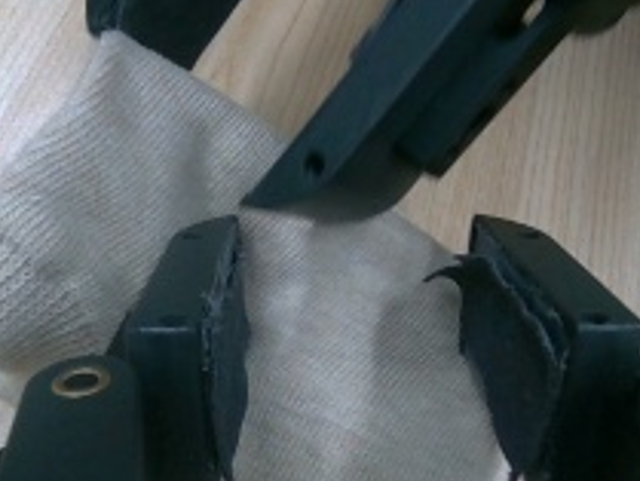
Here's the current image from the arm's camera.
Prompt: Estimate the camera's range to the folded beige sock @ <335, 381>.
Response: In this image, the depth of the folded beige sock @ <335, 381> is roughly 99 millimetres.

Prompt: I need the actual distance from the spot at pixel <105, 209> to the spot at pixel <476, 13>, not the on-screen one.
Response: The 3D distance between the spot at pixel <105, 209> and the spot at pixel <476, 13> comes to 55 millimetres.

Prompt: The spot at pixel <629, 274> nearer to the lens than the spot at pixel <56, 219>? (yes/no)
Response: no

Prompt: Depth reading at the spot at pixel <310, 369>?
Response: The depth of the spot at pixel <310, 369> is 95 millimetres.

